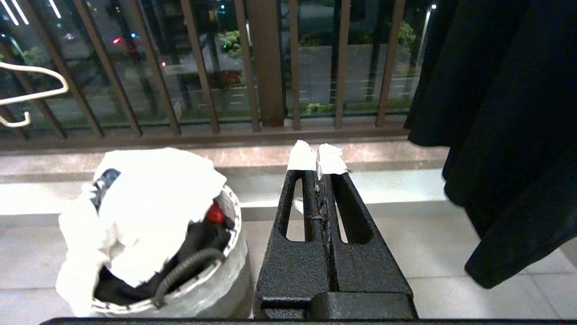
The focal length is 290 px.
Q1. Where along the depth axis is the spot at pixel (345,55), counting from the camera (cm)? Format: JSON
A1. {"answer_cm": 78}

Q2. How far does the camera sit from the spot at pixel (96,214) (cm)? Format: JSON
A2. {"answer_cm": 54}

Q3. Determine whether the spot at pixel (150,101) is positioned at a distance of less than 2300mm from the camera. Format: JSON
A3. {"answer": true}

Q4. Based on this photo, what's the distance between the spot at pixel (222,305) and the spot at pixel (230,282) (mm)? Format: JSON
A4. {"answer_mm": 70}

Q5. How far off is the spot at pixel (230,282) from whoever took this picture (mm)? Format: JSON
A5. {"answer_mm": 632}

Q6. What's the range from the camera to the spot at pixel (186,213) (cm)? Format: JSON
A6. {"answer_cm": 65}

